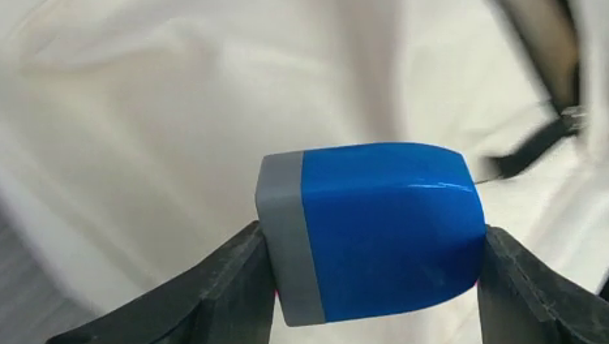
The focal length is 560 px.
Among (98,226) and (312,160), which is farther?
(98,226)

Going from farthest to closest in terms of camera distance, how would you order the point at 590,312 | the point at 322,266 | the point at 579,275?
the point at 579,275
the point at 322,266
the point at 590,312

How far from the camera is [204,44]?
0.225 meters

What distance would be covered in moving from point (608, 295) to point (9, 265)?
34.3 cm

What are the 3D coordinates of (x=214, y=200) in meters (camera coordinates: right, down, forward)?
(-0.037, 0.012, 0.246)

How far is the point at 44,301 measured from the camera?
0.305 meters

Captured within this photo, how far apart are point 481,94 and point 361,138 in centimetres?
5.3

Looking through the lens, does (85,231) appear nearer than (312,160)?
No

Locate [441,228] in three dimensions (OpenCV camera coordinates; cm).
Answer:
(3.2, 1.3, 12.8)

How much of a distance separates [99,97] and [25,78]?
2.8cm

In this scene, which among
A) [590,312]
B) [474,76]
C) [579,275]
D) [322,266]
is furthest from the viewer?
[579,275]

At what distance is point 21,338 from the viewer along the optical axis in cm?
30.2

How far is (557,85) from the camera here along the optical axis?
237 mm

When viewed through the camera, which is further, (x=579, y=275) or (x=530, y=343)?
(x=579, y=275)

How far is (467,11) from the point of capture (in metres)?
0.212

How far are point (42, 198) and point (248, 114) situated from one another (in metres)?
0.082

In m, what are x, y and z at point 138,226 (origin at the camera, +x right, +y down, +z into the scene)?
(-0.064, 0.021, 0.234)

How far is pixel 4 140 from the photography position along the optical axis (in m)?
0.224

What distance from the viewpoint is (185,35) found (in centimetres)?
22.6

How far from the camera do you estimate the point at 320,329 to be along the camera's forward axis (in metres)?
0.250

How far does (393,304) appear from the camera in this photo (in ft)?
0.453

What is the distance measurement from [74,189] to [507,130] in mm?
176

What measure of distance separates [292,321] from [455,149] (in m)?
0.124
